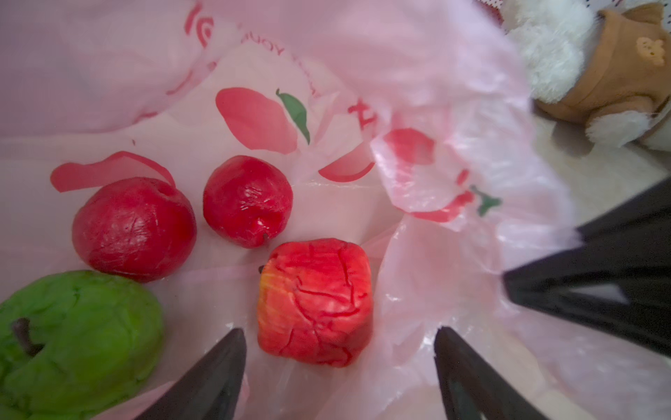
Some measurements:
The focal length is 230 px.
Operator: Looking at this photo, what's the depth of pixel <221, 288>? No need to be exact.
Robot: 18 centimeters
Operator: Work out how much farther pixel <569, 119> lies from the camera than pixel <122, 314> does. No need to be exact.
Robot: 19 centimeters
Operator: Checking: how far is pixel <612, 27> from my camera right now? No need to be exact.
Robot: 27 centimeters
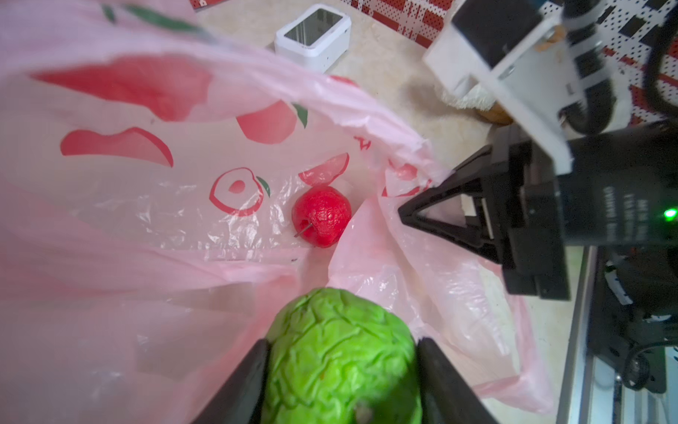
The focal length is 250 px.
Operator: Looking at this photo, what's the depth of pixel <610, 394>? No need to be exact.
Robot: 24 centimeters
Operator: Work out how much farther pixel <429, 234> lies from the camera than pixel <570, 81> does. No need to be exact.
Robot: 9 centimeters
Operator: Checking: how far is pixel <362, 340> from my camera right now? No need to be exact.
Robot: 8 centimeters
